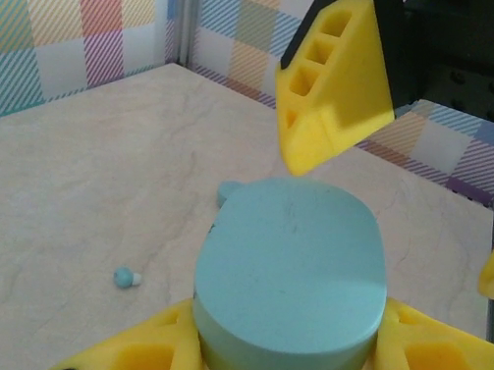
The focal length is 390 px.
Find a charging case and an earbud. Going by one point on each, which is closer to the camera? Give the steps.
Charging case: pixel (291, 287), depth ≈ 7.1 cm
Earbud: pixel (125, 278), depth ≈ 37.8 cm
Depths: 7.1 < 37.8
Closer: charging case
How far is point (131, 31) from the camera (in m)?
0.740
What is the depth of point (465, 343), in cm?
6.7
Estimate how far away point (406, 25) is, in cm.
14.7
